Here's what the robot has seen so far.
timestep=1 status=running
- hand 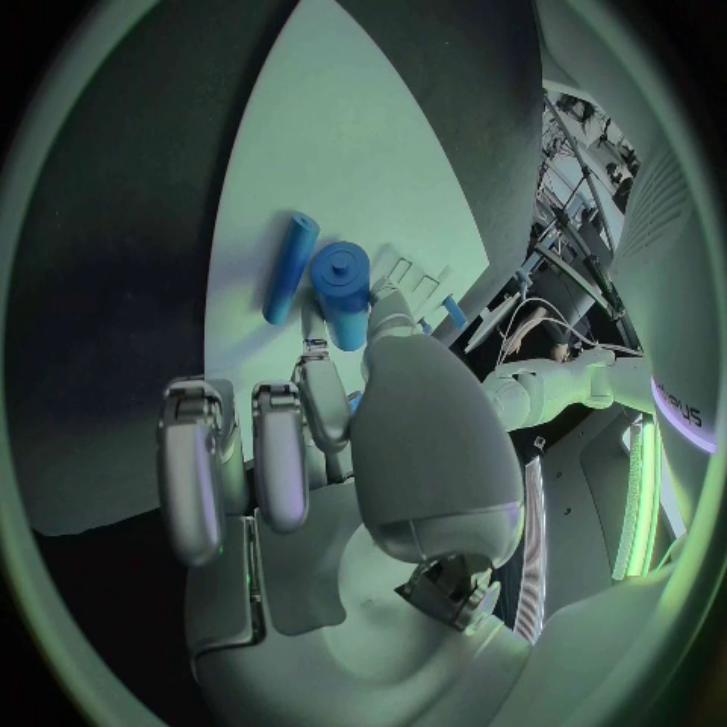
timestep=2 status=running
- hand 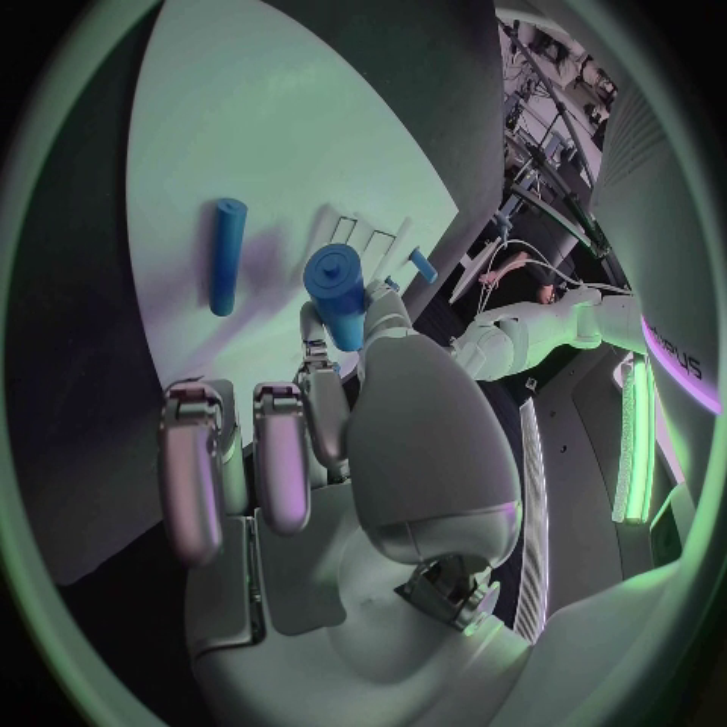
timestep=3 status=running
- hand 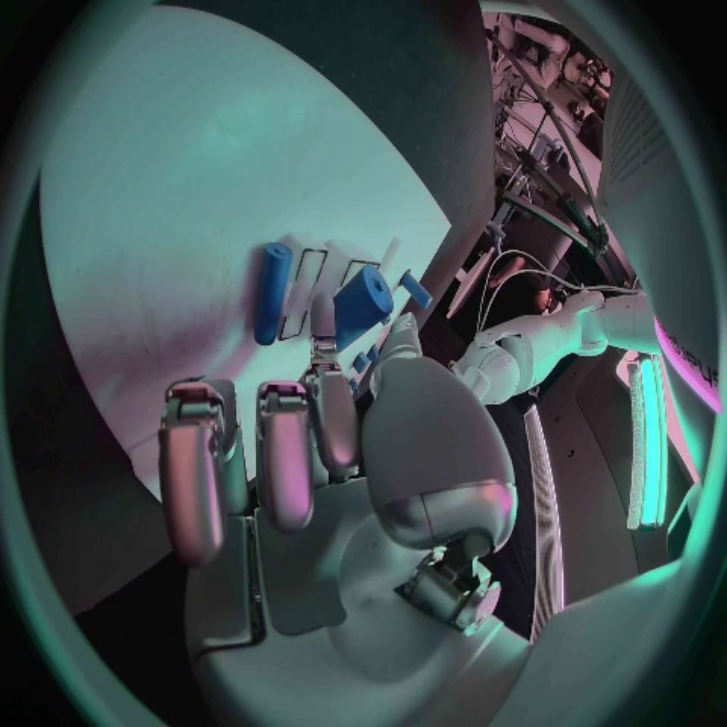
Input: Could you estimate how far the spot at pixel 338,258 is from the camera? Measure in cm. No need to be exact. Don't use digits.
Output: Twelve centimetres
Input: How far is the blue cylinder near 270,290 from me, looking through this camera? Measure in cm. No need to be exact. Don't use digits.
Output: Ten centimetres
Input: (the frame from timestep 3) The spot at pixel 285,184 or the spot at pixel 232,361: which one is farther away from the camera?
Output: The spot at pixel 232,361
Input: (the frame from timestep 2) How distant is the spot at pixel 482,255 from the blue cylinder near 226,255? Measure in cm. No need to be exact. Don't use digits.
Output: One hundred sixty-nine centimetres
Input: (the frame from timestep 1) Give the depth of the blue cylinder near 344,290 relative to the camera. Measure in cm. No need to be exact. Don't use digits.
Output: Eleven centimetres
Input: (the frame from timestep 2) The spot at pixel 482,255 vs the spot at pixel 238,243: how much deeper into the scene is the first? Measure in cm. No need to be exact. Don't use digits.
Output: One hundred twenty-one centimetres
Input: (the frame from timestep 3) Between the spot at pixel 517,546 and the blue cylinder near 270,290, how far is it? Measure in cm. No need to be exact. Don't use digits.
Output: One hundred ninety-three centimetres
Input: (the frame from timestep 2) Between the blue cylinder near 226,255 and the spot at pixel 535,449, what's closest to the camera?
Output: The blue cylinder near 226,255
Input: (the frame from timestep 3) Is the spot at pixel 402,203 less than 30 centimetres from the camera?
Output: Yes
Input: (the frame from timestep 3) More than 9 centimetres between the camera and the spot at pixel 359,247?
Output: Yes
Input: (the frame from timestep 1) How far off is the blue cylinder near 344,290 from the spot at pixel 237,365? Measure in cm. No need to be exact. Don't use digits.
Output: Nine centimetres
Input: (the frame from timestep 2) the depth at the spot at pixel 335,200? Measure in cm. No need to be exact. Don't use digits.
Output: Twelve centimetres
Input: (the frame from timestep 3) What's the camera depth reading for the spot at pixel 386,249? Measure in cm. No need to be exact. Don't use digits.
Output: Eighteen centimetres
